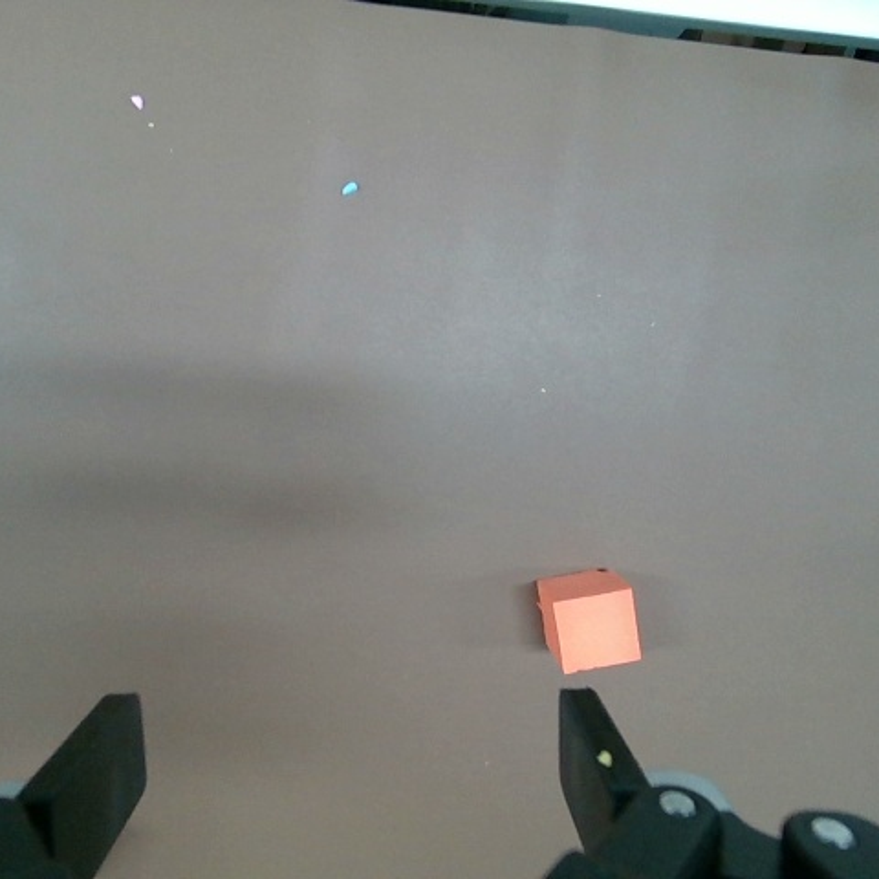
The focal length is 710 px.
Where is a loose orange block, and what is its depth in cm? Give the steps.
Position in the image: (592, 621)
Opposite edges: (580, 573), (598, 666)
Apparent size = √((598 - 580)² + (666 - 573)²) = 95 px
Real size ≈ 7.5 cm
Distance = focal length · real size / apparent size = 710 · 7.5 / 95 = 56.1 cm
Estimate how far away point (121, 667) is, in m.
0.604
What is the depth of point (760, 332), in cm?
57.0
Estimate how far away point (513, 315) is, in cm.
56.8
